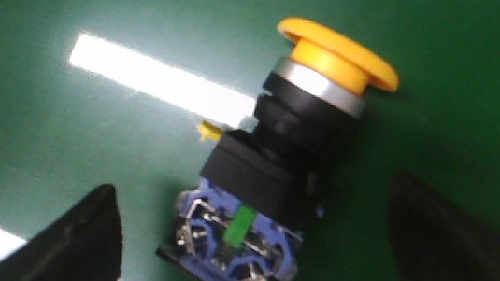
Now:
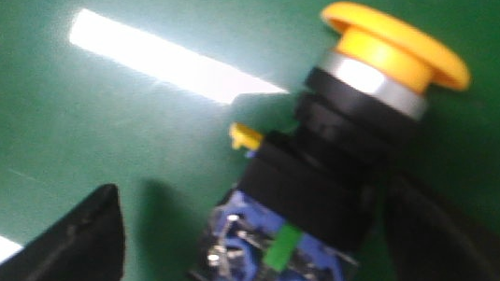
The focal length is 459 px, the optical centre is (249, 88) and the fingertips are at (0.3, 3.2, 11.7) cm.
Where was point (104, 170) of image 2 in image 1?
[90, 166]
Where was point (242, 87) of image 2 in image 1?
[212, 92]
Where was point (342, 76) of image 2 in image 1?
[294, 80]
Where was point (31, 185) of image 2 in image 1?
[24, 180]
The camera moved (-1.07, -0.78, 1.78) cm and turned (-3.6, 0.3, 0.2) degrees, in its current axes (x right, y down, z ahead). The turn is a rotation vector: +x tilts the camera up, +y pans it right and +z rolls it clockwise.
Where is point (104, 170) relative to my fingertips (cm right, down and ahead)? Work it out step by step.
Match in image 1: (90, 166)
Lens distortion: small
Without the rotation = (90, 166) rotated by (3.6, -0.3, -0.2) degrees = (89, 137)
Parallax in y = 137 − 170 = -33 px
Pixels from centre = 137 − 88 = 49 px
Depth = (focal length × move down − pixels from centre × move ahead) ÷ parallax = (459 × (-0.78) − 49 × 1.78) ÷ (-33) = (-358.02 − 87.22) ÷ (-33) = -445.24 ÷ (-33) = 13.5 cm
Right of the camera = (x − centre x) × depth ÷ focal length = (104 − 249) × 13.5 ÷ 459 = -4.3 cm
Down from the camera = (y − centre y) × depth ÷ focal length = (170 − 88) × 13.5 ÷ 459 = 2.4 cm
From the fingertips = (right, down, depth) − fingertips = (-4.3, 2.4, 13.5) − (0.3, 3.2, 11.7) = (-4.6, -0.8, 1.8) cm
Is that point where the fingertips would close? no
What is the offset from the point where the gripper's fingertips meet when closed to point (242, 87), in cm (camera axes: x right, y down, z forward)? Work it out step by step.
Match in image 1: (212, 92)
Lens distortion: small
Without the rotation = (212, 92) rotated by (3.6, -0.3, -0.2) degrees = (209, 63)
Parallax in x = 209 − 242 = -33 px
Pixels from centre = 209 − 249 = -40 px
Depth = (focal length × move right − pixels from centre × move ahead) ÷ parallax = (459 × (-1.07) − (-40) × 1.78) ÷ (-33) = (-491.13 − (-71.2)) ÷ (-33) = -419.93 ÷ (-33) = 12.7 cm
Right of the camera = (x − centre x) × depth ÷ focal length = (242 − 249) × 12.7 ÷ 459 = -0.2 cm
Down from the camera = (y − centre y) × depth ÷ focal length = (87 − 88) × 12.7 ÷ 459 = 0.0 cm
From the fingertips = (right, down, depth) − fingertips = (-0.2, 0.0, 12.7) − (0.3, 3.2, 11.7) = (-0.5, -3.2, 1.0) cm
Is that point where the fingertips would close? no
